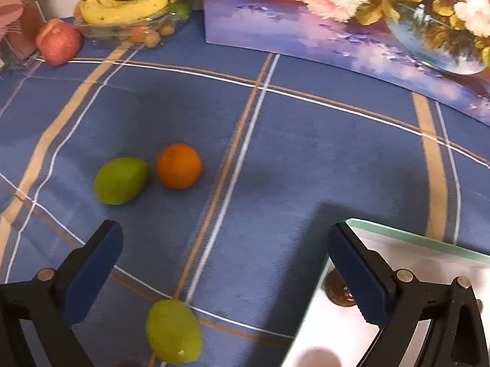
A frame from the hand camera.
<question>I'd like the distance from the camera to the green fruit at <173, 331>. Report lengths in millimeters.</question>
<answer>approx. 125mm</answer>
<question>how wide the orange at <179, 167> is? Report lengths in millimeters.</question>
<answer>approx. 39mm</answer>
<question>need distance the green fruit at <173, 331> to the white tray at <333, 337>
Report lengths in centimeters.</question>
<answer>approx. 12cm</answer>
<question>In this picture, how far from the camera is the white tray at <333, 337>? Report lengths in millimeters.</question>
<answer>approx. 134mm</answer>
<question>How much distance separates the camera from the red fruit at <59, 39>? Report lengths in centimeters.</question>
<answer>approx. 31cm</answer>
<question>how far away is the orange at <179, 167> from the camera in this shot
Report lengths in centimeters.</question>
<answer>approx. 20cm</answer>
